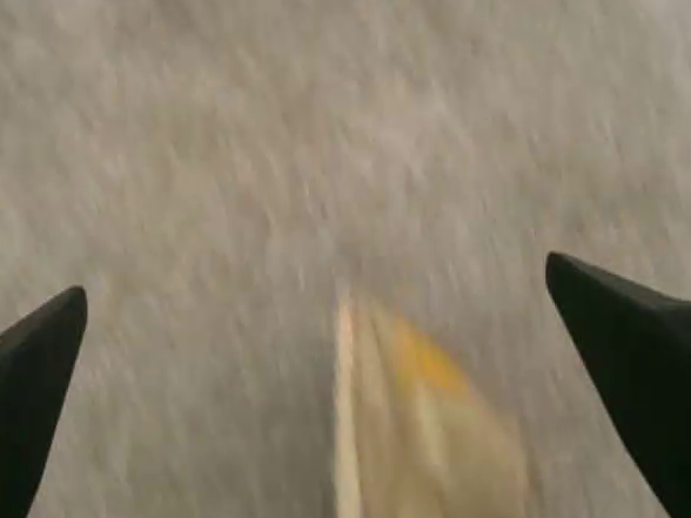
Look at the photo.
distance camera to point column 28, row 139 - 20.3 cm
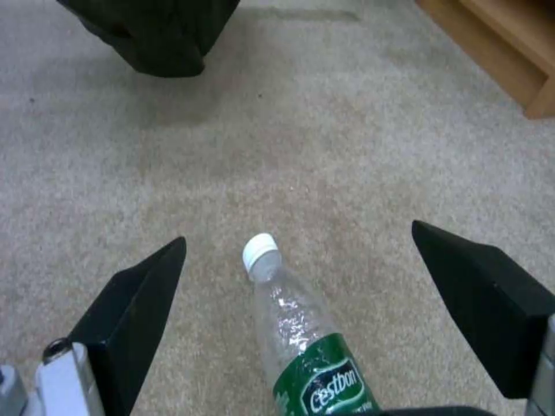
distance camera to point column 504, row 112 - 49.6 cm
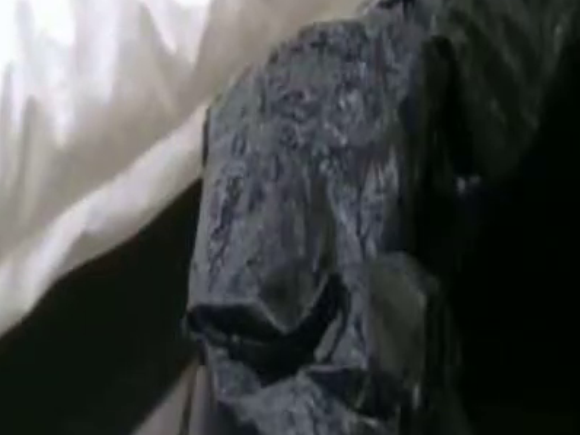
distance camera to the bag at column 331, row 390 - 9.9 cm
